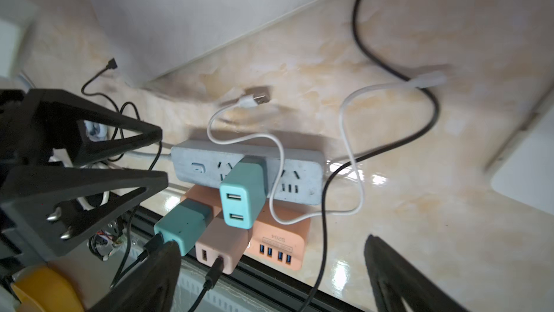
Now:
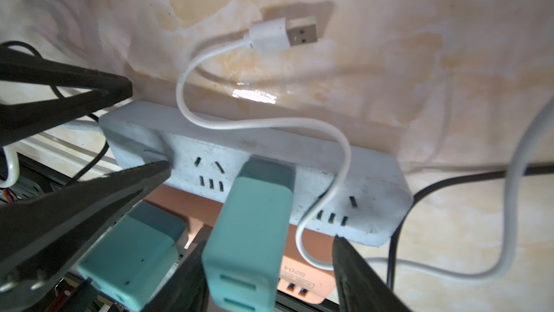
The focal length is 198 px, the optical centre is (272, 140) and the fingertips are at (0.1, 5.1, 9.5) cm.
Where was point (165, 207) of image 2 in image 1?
[200, 201]
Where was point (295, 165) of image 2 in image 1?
[265, 157]
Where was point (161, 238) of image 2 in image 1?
[197, 214]
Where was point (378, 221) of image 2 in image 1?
[312, 185]
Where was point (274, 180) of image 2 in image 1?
[252, 163]
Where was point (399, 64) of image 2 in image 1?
[305, 105]
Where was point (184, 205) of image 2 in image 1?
[210, 199]
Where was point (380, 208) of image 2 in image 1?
[309, 175]
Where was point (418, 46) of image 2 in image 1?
[310, 96]
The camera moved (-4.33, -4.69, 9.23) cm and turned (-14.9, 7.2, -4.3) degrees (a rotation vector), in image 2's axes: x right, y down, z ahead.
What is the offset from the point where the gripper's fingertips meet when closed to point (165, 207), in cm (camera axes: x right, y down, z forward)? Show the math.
Match in image 1: (200, 201)
Lens distortion: small
Corrected for the turn = (200, 201) rotated by (14.9, -7.2, 4.3) degrees = (171, 143)
Shift in y = 143 - 207 = -64 px
Pixels from centre = 143 - 140 = 3 px
Depth = (focal length * move down - pixels from centre * move ahead) / shift = (198 * (-4.69) - 3 * 9.23) / (-64) = (-928.62 - 27.69) / (-64) = -956.31 / (-64) = 14.9 cm
Right of the camera: about -8.0 cm
Down from the camera: about 4.7 cm
Offset = (right, down, depth) - fingertips = (-8.0, 4.7, 14.9) - (0.1, 5.1, 9.5) = (-8.1, -0.4, 5.4) cm
Between the fingers? no
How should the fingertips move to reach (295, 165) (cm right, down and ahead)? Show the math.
Match in image 1: (265, 157)
Lens distortion: small
Corrected for the turn = (265, 157) rotated by (14.9, -7.2, 4.3) degrees = (240, 103)
Shift in y = 103 - 165 = -62 px
Pixels from centre = 103 - 140 = -37 px
Depth = (focal length * move down - pixels from centre * move ahead) / shift = (198 * (-4.69) - (-37) * 9.23) / (-62) = (-928.62 - (-341.51)) / (-62) = -587.11 / (-62) = 9.5 cm
Right of the camera = (x - centre x) * depth / focal length = (295 - 272) * 9.5 / 198 = 1.1 cm
Down from the camera = (y - centre y) * depth / focal length = (165 - 140) * 9.5 / 198 = 1.2 cm
Offset = (right, down, depth) - fingertips = (1.1, 1.2, 9.5) - (0.1, 5.1, 9.5) = (1.0, -3.9, 0.0) cm
Between the fingers? no
